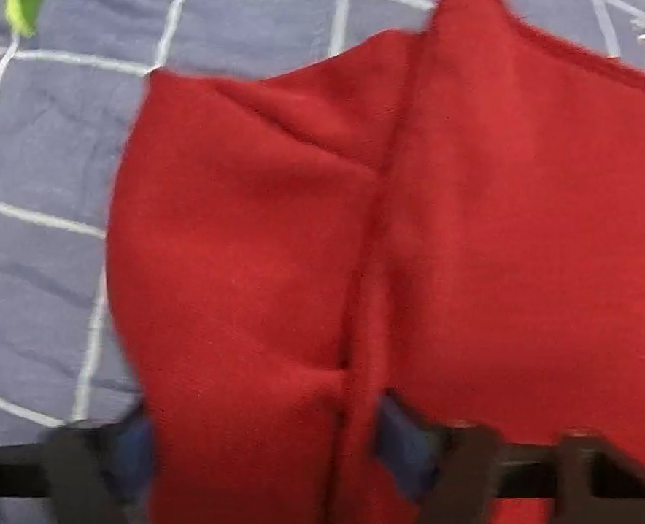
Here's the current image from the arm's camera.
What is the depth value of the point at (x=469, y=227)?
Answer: I'd say 0.162m.
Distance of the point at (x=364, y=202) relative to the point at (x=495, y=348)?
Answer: Around 0.060m.
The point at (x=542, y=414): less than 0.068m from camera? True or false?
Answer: False.
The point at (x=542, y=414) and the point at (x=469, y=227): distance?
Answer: It's about 0.062m.
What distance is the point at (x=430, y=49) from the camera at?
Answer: I'd estimate 0.176m.
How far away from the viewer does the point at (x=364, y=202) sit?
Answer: That's 0.167m.
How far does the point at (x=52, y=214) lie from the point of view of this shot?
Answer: It's about 0.175m away.
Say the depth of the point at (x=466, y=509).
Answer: About 0.072m.
